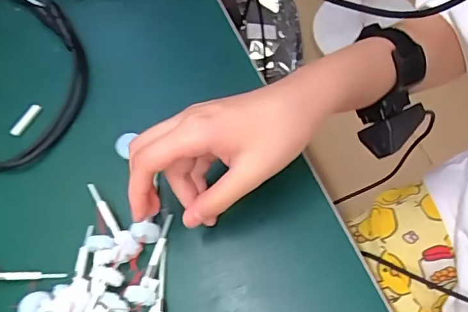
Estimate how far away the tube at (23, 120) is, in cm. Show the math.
Endpoints: (38, 104), (12, 136)
Real size ≈ 3.4 cm
Size in pixels = sqrt((38 - 12)^2 + (136 - 104)^2) = 41 px
Focal length ≈ 470 px
Distance from the camera = focal length * real size / size in pixels = 470 * 3.4 / 41 = 39.0 cm
